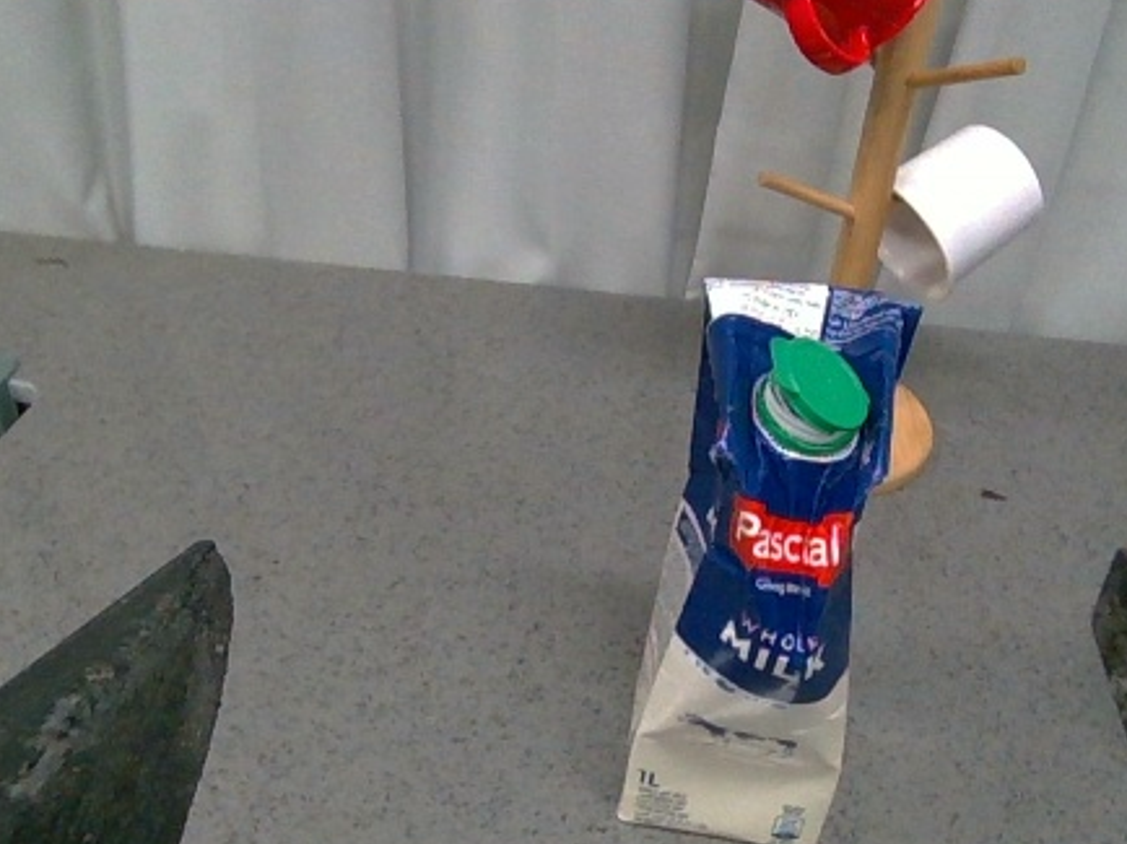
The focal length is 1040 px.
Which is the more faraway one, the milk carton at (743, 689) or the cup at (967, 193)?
That would be the cup.

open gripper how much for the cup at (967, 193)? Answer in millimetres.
About 86 millimetres across.

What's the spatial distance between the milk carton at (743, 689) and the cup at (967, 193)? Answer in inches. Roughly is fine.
My estimate is 13 inches.

